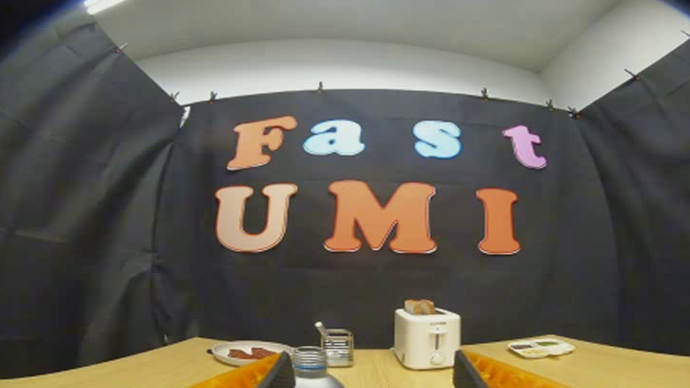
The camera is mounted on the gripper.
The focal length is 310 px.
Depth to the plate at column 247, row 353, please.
Close to 692 millimeters.
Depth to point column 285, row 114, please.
Close to 1170 millimeters.
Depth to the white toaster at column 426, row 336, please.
Close to 566 millimeters.
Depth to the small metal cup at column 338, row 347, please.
Close to 620 millimeters.
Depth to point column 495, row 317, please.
Close to 801 millimeters.
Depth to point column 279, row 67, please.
Close to 1583 millimeters.
